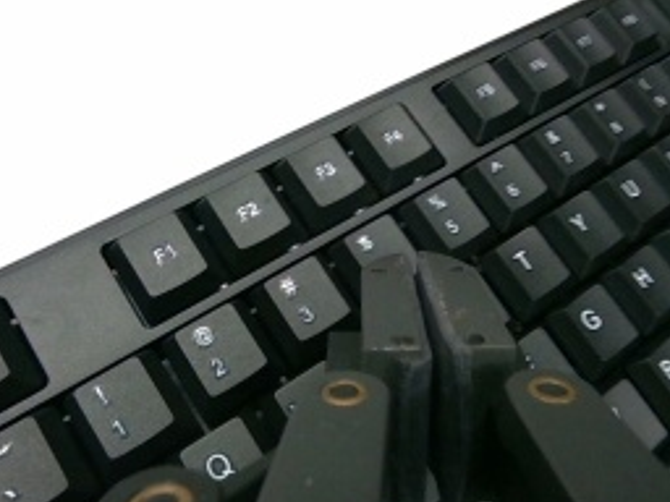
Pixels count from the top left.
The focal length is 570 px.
**Question:** quick q: the keyboard near column 652, row 145 farther from cam than the point at column 48, row 411?
**Answer:** Yes.

**Question:** what is distance of the point at column 404, row 22 to the camera
**Answer:** Approximately 0.175 m.

**Question:** the depth at the point at column 108, row 223?
**Answer:** Approximately 0.114 m.

**Question:** Now find how far the point at column 396, row 262 is from the keyboard near column 652, row 145.
**Answer:** Approximately 0.093 m.

